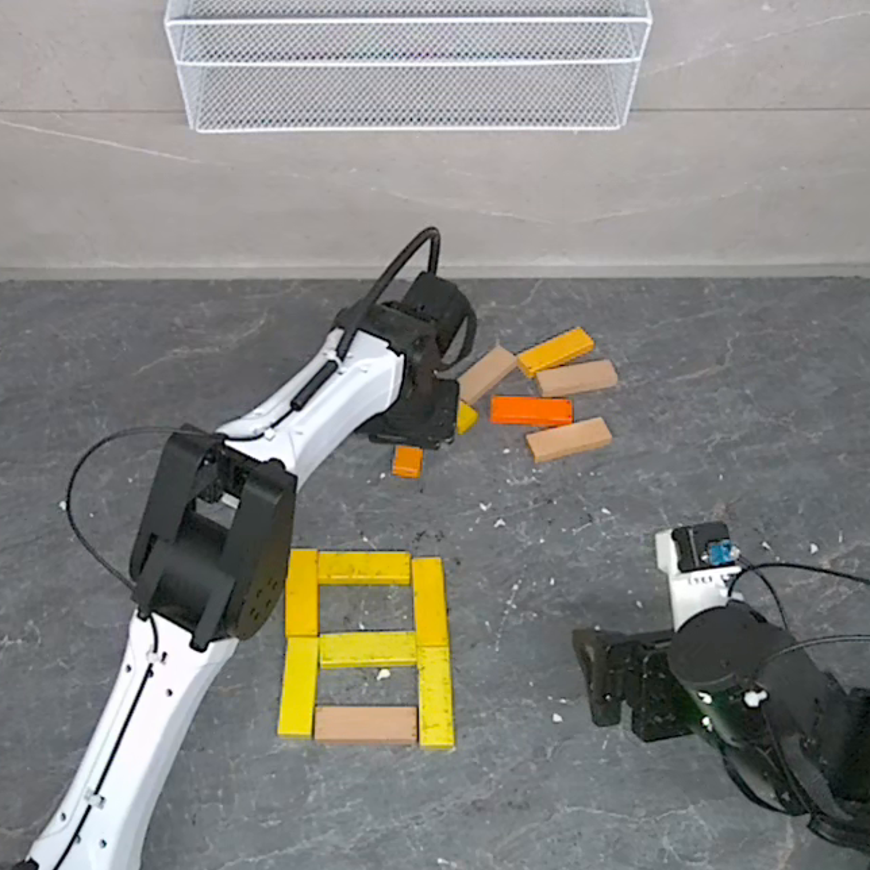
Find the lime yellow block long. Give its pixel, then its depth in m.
(376, 649), 0.912 m
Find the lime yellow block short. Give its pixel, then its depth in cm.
(428, 574), 96.0 cm
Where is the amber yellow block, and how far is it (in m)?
(568, 345), 1.154 m
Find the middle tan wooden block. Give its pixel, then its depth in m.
(581, 376), 1.122 m
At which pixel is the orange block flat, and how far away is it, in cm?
(500, 410), 109.0 cm
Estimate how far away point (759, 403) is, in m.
1.111
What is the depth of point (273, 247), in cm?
125.0
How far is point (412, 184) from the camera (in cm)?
116.5
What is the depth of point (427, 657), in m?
0.908
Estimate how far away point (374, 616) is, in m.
0.944
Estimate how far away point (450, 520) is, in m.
1.010
